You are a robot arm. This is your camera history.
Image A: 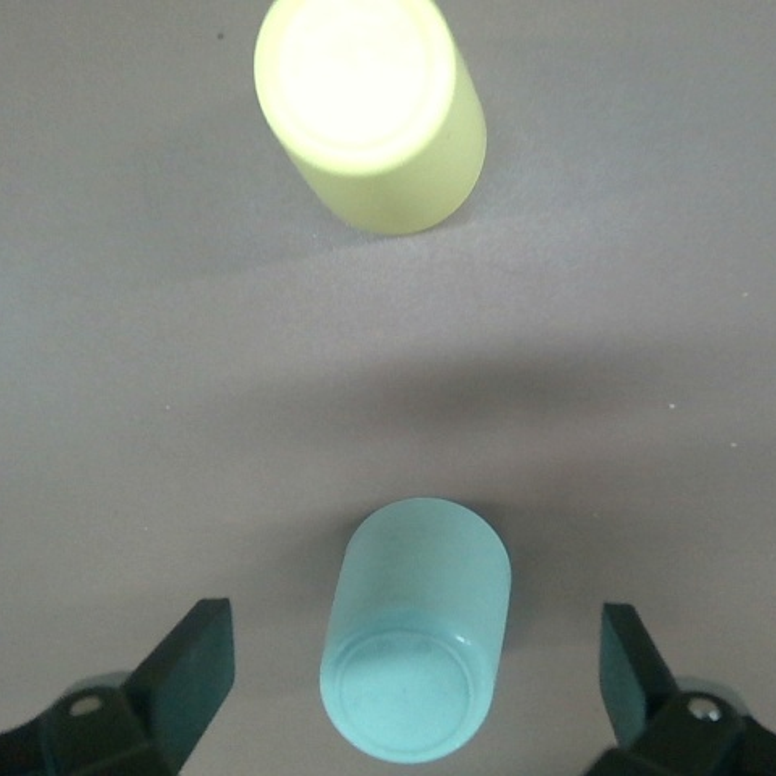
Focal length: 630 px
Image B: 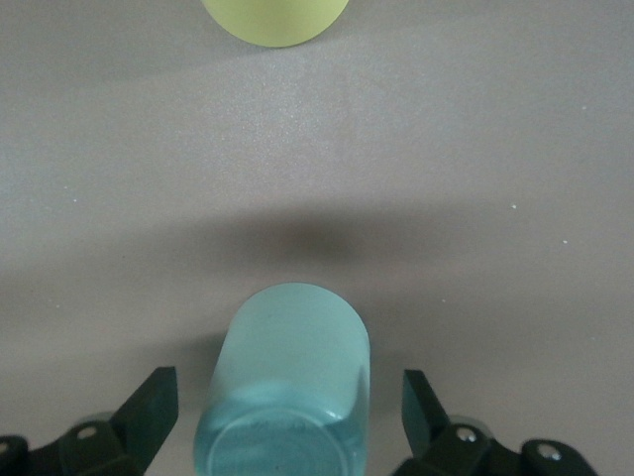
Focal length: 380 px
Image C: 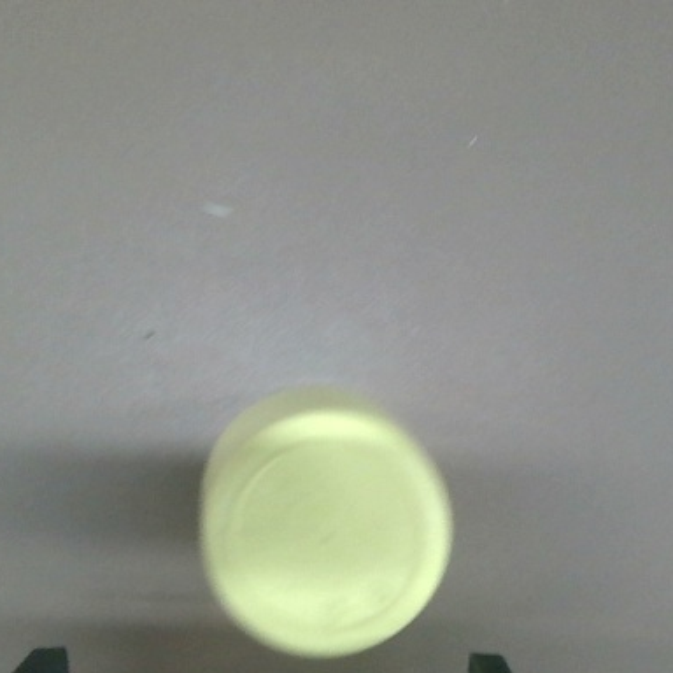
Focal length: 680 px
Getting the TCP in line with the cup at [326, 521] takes 12 mm right and 39 mm up.
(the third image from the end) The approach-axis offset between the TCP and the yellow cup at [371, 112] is 24 mm.
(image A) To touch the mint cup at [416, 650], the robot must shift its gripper 4 mm left, 22 mm down and 23 mm forward.
